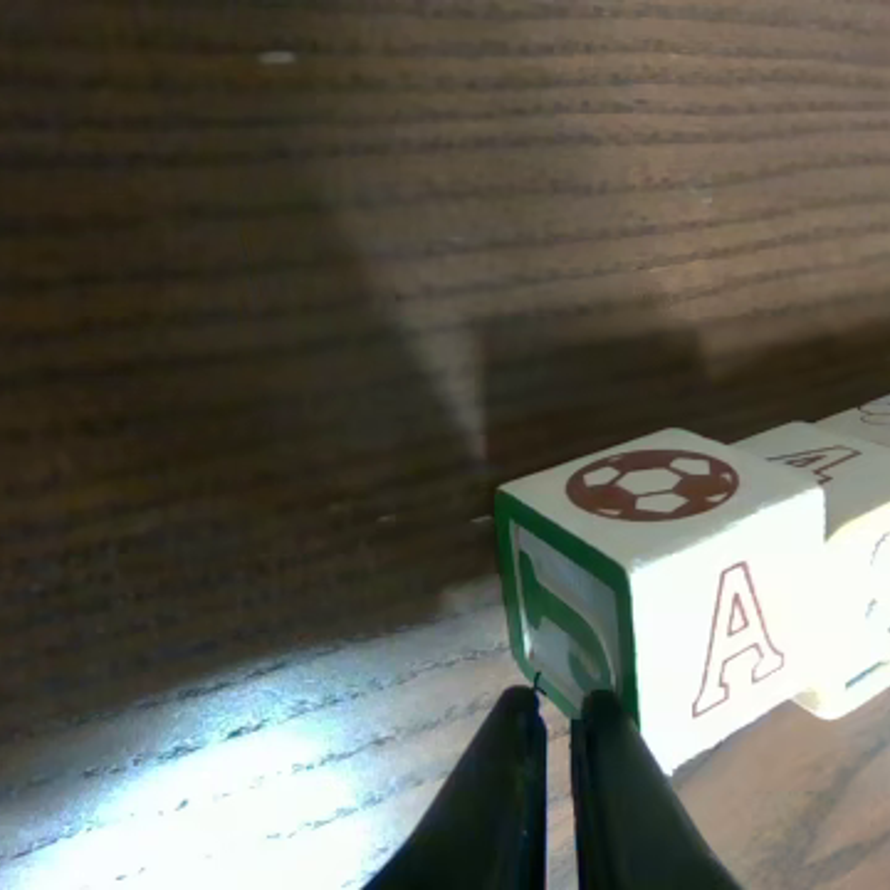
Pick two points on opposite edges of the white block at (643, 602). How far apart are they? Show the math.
True size ≈ 3.9 cm
Opposite edges: (510, 617), (813, 585)
Size in the image = √((813 − 510)² + (617 − 585)²) = 305 px
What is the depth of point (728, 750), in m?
0.152
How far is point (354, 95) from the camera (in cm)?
8.6
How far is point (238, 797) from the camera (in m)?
0.098
